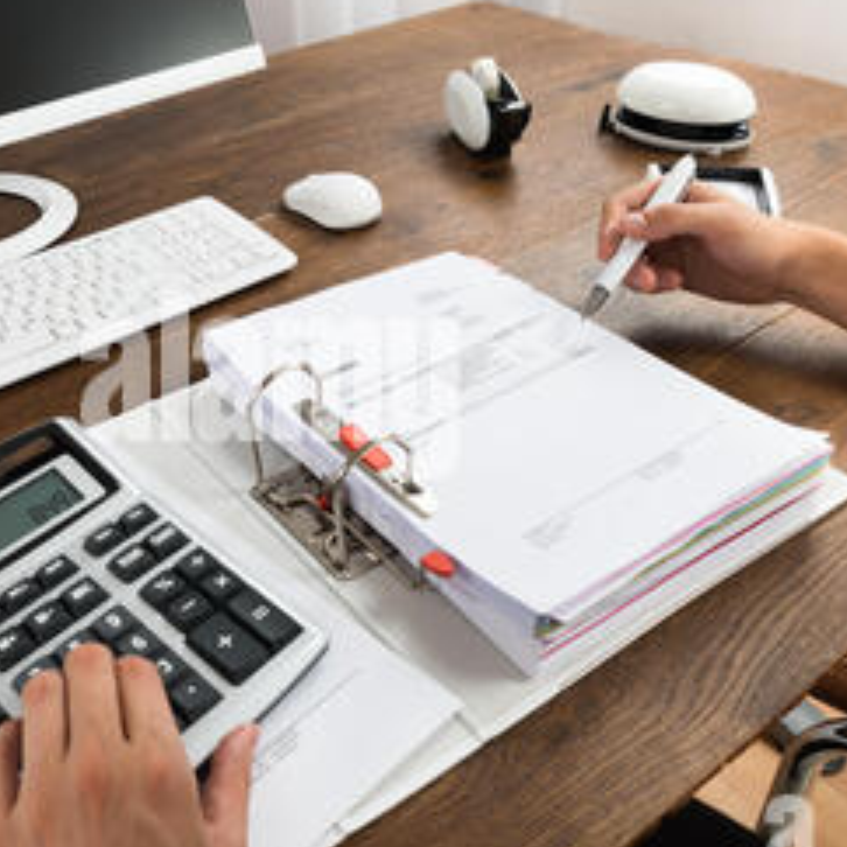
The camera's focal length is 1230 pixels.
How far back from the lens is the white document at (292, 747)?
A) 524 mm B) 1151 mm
A) 524 mm
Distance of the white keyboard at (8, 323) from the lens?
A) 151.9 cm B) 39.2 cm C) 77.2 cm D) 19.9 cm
C) 77.2 cm
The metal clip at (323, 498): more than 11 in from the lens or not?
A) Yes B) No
A) Yes
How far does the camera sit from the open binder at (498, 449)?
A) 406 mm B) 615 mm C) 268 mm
B) 615 mm
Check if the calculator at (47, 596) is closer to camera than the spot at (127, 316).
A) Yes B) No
A) Yes
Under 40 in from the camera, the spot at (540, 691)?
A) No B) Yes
B) Yes
